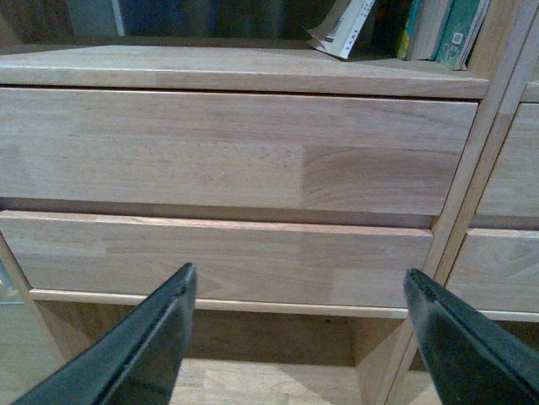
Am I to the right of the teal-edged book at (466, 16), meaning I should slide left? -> no
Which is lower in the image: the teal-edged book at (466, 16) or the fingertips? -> The fingertips are lower in the image.
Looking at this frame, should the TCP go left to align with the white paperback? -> no
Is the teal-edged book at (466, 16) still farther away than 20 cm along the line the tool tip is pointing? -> yes
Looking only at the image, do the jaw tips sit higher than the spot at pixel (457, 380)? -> Yes.
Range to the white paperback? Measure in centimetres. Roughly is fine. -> Approximately 42 cm.
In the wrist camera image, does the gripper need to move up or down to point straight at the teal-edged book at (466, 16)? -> Move up in the image.
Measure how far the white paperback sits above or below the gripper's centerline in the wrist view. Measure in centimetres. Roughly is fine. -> Around 5 cm up, I think.
